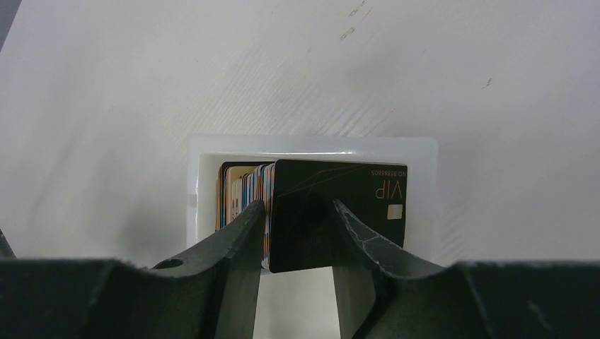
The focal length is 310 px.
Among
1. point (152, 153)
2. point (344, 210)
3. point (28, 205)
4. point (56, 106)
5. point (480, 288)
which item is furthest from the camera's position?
point (28, 205)

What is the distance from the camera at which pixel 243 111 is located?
0.775 feet

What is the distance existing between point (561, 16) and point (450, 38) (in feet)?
0.167

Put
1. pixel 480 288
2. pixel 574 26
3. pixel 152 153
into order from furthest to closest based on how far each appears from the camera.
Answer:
pixel 152 153 > pixel 574 26 > pixel 480 288

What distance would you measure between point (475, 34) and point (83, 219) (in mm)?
383

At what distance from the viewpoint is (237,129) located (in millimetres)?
239

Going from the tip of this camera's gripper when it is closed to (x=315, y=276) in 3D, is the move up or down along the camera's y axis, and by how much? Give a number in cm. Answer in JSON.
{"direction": "down", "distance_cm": 5.9}

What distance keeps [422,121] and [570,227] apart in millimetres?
94

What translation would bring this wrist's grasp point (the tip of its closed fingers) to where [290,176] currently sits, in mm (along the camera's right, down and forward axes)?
(-2, -14, -8)

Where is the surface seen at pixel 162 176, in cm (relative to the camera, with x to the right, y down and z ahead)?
(-12.2, 0.5, 27.3)

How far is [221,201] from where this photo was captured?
0.163 metres

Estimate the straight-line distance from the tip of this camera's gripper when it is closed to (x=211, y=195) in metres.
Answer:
0.047

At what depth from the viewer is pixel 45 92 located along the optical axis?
1.109ft

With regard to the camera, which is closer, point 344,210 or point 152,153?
point 344,210

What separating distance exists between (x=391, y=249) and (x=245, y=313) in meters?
0.049

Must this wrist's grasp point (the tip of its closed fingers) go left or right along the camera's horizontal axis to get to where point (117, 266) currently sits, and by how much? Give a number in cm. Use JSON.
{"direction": "left", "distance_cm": 1.9}

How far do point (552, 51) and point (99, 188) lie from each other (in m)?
0.377

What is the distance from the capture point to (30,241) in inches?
14.36

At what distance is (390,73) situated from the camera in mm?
192

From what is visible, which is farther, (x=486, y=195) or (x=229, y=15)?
(x=229, y=15)

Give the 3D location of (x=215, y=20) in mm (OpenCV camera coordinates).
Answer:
(-66, -119, 242)

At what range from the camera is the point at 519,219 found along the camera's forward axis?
0.551ft

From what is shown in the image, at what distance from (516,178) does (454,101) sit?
54mm

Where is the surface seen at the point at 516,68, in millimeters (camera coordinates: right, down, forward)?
(119, -56, 165)

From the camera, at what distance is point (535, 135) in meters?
0.163

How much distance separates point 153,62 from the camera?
271 mm
